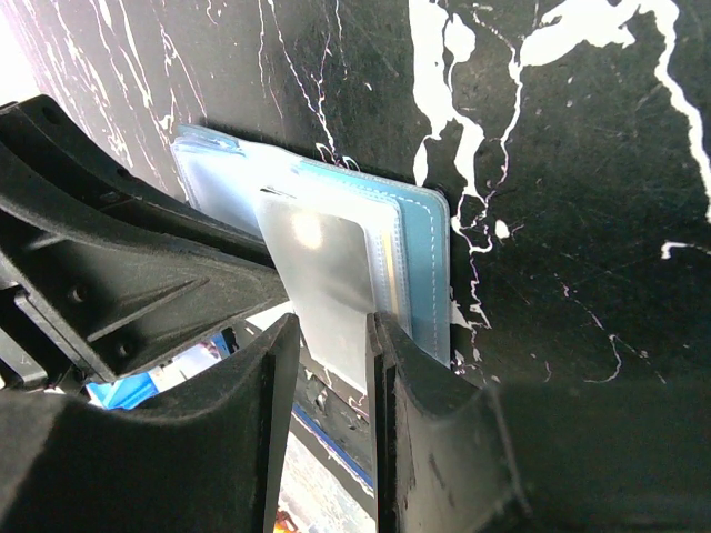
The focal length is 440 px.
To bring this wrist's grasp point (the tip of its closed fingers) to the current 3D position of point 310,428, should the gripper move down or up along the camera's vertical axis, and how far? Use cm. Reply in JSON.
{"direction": "down", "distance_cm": 9.7}

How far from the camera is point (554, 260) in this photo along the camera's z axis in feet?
0.322

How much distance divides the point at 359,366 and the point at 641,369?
0.106 m

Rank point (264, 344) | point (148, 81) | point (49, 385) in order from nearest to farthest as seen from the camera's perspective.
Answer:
point (264, 344) < point (49, 385) < point (148, 81)

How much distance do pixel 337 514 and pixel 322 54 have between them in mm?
404

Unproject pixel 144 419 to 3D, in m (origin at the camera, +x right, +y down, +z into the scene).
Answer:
(-0.020, 0.014, 0.042)

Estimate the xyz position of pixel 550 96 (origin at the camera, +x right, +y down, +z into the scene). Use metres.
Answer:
(0.037, -0.033, 0.082)

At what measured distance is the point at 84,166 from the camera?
0.165m

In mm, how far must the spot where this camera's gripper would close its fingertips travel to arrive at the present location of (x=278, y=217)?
41

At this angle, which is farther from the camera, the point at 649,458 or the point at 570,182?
the point at 570,182

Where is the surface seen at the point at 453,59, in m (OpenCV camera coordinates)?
(0.021, -0.045, 0.093)

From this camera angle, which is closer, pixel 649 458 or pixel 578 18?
pixel 649 458

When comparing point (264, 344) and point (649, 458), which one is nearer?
point (649, 458)

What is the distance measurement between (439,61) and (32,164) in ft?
0.503

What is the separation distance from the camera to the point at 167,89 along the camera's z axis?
0.712 ft

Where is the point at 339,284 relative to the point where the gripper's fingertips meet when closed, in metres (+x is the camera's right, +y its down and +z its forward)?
(0.002, -0.012, 0.004)

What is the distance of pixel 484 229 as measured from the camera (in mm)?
109

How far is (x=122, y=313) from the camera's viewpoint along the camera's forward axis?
6.45 inches

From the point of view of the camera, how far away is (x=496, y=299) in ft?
0.387

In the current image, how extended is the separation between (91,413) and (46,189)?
140 mm

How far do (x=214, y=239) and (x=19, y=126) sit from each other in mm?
78

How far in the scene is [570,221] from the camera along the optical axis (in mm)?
91

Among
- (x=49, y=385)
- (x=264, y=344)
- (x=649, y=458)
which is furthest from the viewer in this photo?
(x=49, y=385)

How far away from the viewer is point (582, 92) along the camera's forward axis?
78 mm

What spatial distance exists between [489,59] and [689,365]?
0.241 ft

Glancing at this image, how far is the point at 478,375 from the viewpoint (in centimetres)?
14.0

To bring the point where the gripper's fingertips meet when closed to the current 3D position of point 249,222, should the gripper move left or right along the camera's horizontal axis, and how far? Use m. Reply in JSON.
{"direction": "left", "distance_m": 0.039}
